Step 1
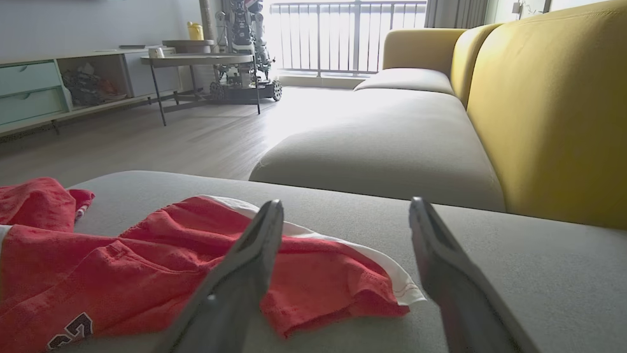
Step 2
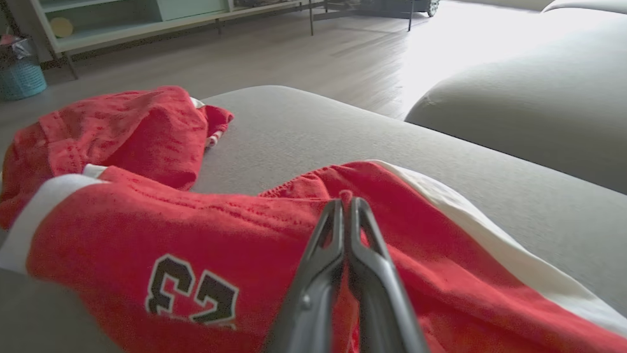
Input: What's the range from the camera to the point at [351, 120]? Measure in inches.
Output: Roughly 15.4 inches
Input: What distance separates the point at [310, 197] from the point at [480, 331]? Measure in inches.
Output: Roughly 4.5 inches
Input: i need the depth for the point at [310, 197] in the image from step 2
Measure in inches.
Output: Roughly 7.6 inches
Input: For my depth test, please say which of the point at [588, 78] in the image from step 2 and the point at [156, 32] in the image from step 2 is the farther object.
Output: The point at [156, 32] in the image from step 2
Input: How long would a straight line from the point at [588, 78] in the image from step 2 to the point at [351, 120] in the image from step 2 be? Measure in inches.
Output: Roughly 16.9 inches
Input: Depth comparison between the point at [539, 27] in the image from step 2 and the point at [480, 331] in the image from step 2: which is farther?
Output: The point at [539, 27] in the image from step 2
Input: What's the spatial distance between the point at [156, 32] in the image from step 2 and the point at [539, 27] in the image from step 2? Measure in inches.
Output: Roughly 88.9 inches
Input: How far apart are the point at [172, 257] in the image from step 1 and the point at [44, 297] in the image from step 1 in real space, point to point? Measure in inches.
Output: Roughly 3.9 inches
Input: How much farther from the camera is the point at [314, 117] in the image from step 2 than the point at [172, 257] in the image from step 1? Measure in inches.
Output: 4.3 inches
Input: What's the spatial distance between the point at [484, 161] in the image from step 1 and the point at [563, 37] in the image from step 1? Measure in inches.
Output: Roughly 11.4 inches
